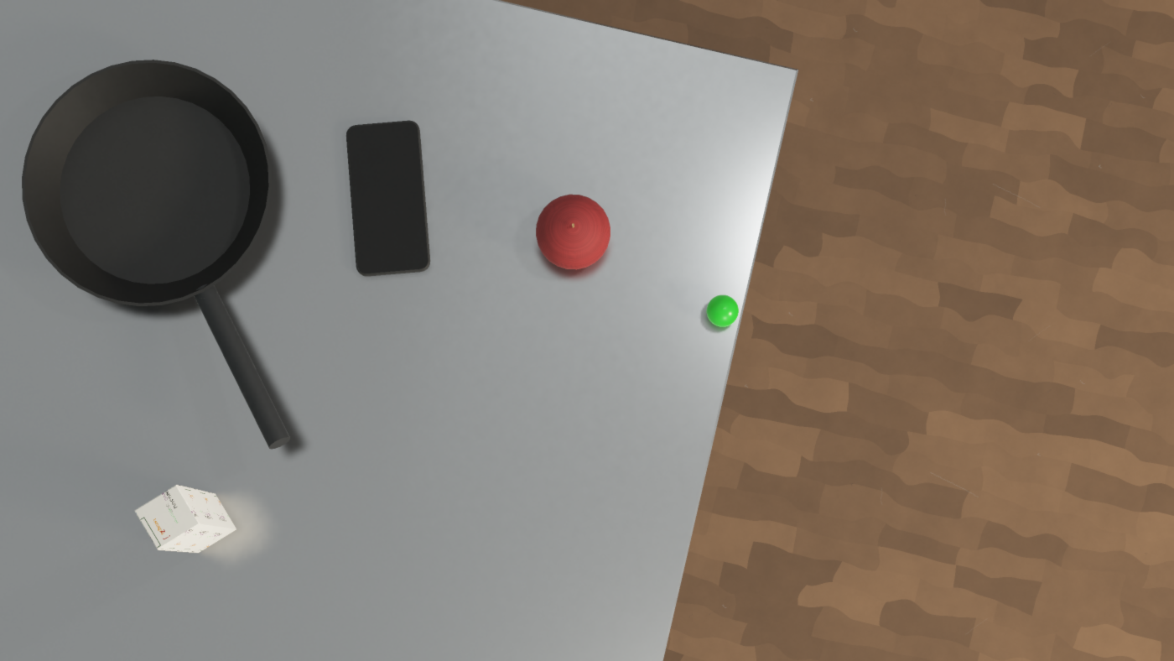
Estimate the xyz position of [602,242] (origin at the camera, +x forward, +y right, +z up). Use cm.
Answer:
(210.8, 1.5, 8.4)

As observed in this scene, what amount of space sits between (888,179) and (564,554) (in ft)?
3.02

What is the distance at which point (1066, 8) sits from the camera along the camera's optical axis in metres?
2.87

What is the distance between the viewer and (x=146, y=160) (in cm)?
216.4

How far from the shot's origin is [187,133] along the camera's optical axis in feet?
7.11

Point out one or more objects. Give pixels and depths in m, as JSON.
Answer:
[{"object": "ball", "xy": [722, 310], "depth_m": 2.123}, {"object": "box", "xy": [184, 519], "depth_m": 1.921}]

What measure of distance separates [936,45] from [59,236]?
4.052 ft

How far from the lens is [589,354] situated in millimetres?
2149

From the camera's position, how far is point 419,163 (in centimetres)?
216.1

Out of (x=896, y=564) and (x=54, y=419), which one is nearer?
(x=54, y=419)

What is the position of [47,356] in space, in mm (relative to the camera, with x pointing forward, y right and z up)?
(2147, -524, -26)

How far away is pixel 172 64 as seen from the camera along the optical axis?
2134 mm

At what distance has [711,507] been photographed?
9.169 ft

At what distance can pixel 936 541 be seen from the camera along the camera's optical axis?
9.156ft

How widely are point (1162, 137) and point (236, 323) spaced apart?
4.305ft

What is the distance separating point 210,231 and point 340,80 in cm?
19.5

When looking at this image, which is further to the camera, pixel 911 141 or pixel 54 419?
pixel 911 141
